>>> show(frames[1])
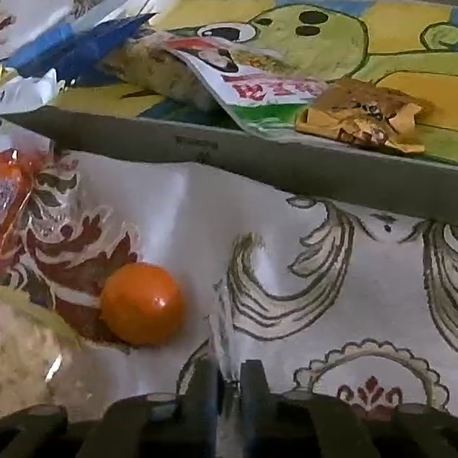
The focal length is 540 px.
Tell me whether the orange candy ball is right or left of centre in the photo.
left
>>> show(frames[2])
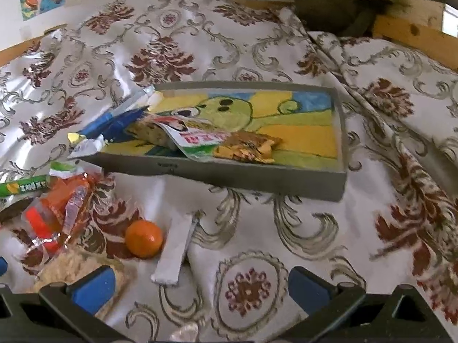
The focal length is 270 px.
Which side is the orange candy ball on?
left
